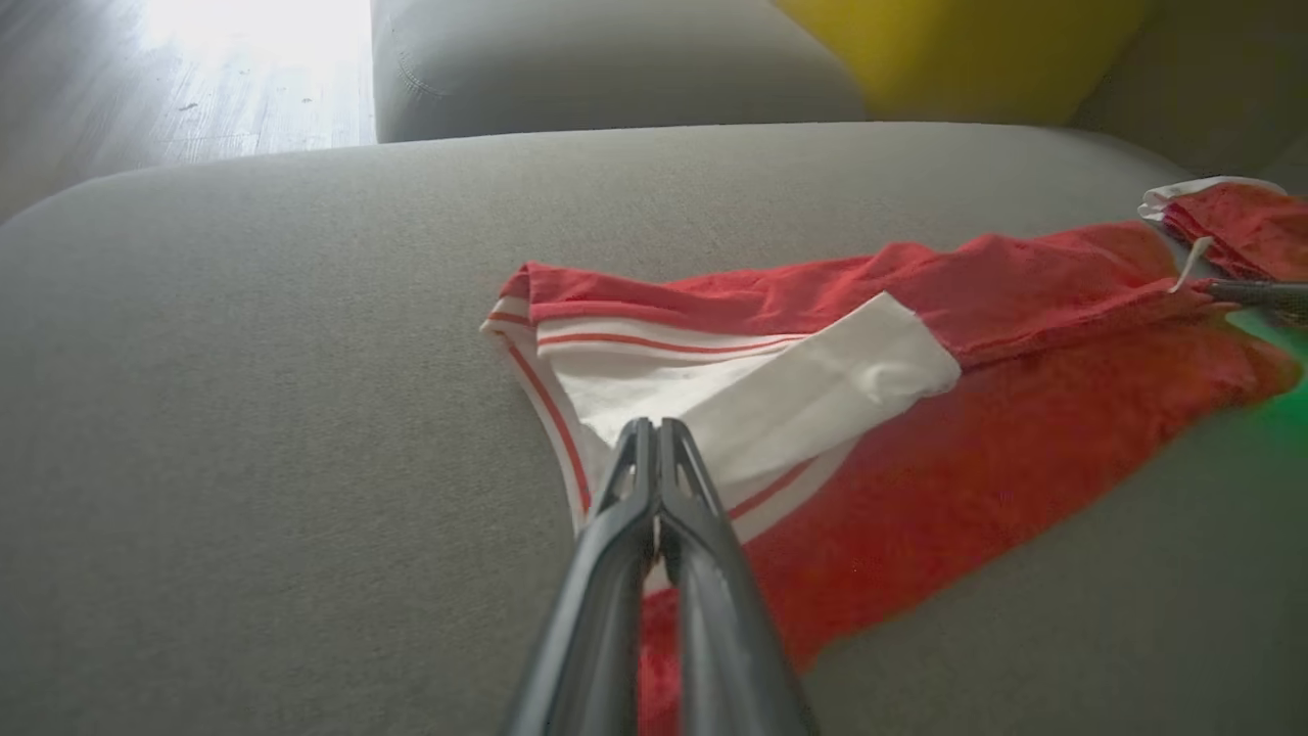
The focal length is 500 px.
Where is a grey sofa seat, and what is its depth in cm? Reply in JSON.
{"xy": [487, 64], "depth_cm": 46.6}
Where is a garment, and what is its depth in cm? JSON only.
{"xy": [1006, 417], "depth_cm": 21.1}
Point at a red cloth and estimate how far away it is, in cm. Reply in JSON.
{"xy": [1201, 218], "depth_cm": 34.1}
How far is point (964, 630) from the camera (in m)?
0.177
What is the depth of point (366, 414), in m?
0.188
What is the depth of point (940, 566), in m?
0.182
